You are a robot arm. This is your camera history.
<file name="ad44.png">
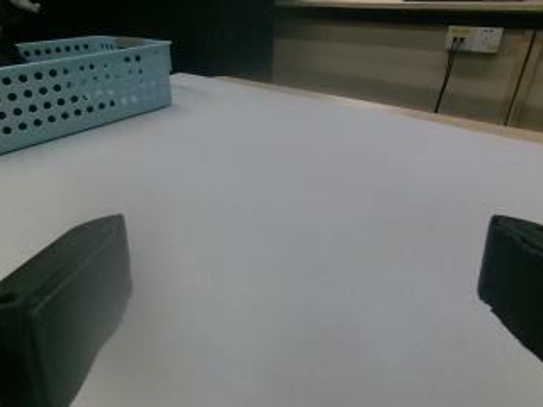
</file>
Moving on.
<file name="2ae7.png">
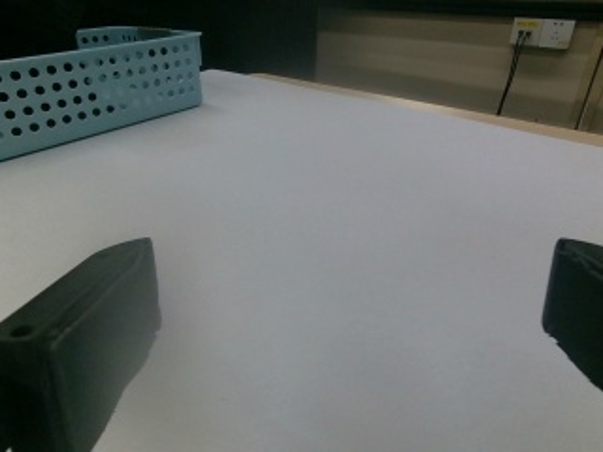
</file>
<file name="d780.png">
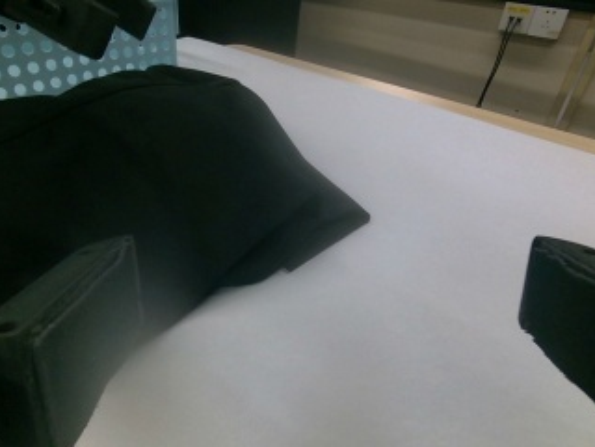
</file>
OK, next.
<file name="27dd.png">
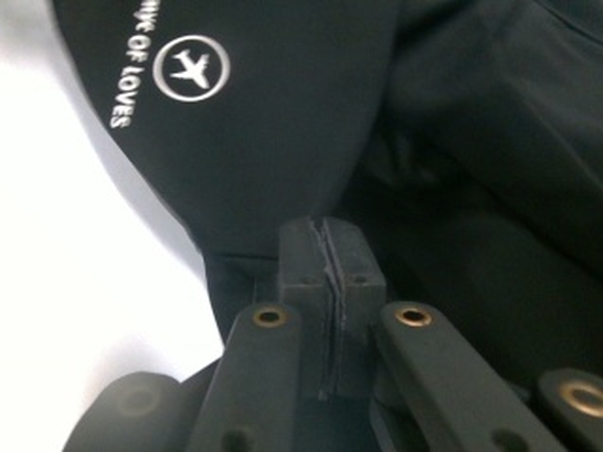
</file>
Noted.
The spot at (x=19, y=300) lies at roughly 5 in from the camera.
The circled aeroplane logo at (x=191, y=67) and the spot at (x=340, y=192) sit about 3 in from each other.
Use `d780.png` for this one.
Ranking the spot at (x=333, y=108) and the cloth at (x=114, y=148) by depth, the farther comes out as the spot at (x=333, y=108).
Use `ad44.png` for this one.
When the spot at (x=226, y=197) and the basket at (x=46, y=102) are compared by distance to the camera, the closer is the spot at (x=226, y=197).
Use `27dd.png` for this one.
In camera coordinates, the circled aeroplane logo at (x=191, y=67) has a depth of 6 in.
